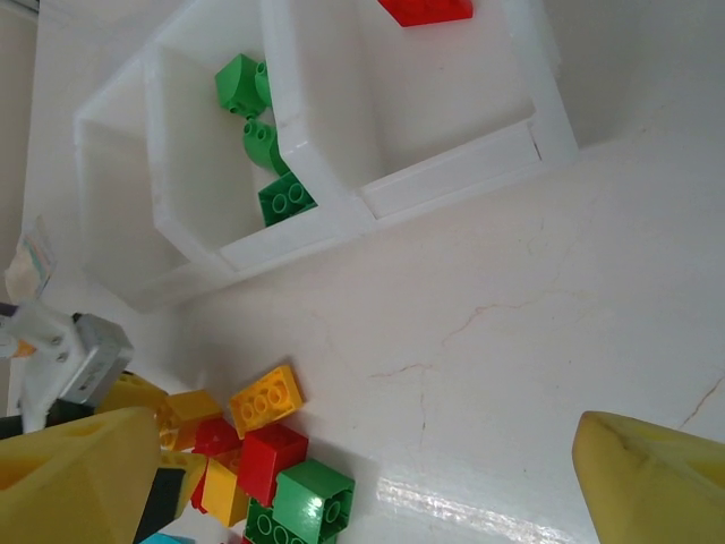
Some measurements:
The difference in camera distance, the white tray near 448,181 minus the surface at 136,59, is -10.5 centimeters.
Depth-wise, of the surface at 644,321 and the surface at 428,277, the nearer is the surface at 644,321.
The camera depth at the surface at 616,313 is 20.8 centimeters.
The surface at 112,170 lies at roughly 38.9 centimeters from the camera.
